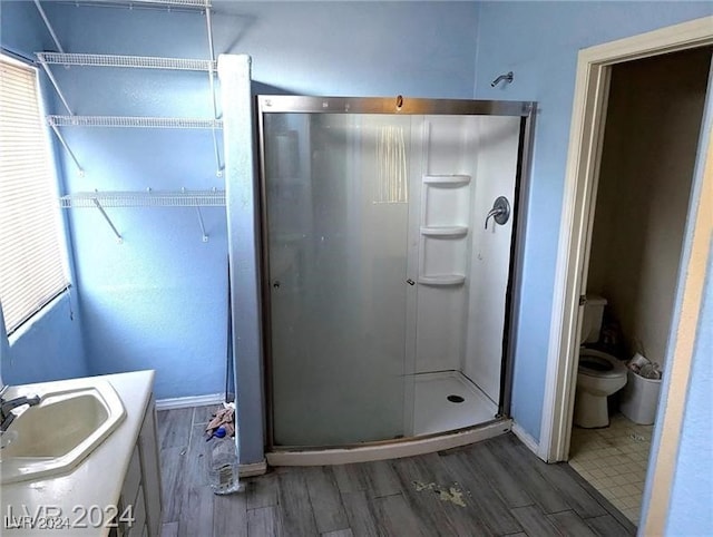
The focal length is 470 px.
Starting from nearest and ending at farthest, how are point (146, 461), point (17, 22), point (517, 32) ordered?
point (146, 461) < point (17, 22) < point (517, 32)

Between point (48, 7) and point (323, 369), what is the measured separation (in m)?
2.37

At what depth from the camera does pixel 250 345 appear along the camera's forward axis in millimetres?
2330

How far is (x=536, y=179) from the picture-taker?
2.55 meters

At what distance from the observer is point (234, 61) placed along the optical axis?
2020mm

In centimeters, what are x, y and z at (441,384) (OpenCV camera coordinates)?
(61, 83, 337)

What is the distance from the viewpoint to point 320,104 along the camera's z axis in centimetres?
219

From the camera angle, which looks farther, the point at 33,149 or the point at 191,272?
the point at 191,272

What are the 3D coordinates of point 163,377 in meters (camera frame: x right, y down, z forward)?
(-1.24, 0.70, 3.03)

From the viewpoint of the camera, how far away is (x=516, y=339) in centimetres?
279

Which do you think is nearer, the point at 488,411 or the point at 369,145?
the point at 369,145

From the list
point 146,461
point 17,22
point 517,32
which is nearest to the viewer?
point 146,461

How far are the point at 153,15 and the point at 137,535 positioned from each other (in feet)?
8.19

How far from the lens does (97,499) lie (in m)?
1.10

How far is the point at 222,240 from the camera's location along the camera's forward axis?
2.92 meters

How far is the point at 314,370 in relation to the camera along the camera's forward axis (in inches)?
101

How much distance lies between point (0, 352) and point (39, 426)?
386 millimetres

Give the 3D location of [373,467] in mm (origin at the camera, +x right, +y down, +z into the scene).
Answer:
(93, 1068, 2533)

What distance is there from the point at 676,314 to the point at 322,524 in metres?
1.86

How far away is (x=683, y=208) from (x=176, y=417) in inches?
133

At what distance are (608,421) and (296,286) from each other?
7.18ft

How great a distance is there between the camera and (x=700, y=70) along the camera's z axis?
107 inches
